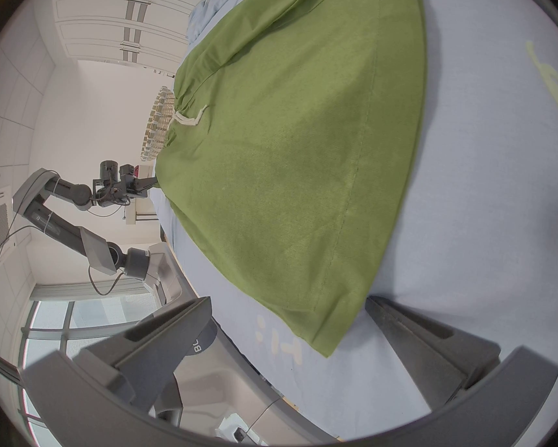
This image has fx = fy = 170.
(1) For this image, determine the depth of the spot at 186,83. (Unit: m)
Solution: 0.228
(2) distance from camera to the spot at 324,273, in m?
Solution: 0.080
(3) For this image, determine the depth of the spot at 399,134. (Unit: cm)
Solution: 5.3
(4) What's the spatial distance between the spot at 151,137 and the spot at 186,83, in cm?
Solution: 26.7
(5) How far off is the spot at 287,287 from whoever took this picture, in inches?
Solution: 3.6
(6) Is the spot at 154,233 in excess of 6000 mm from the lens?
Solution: No
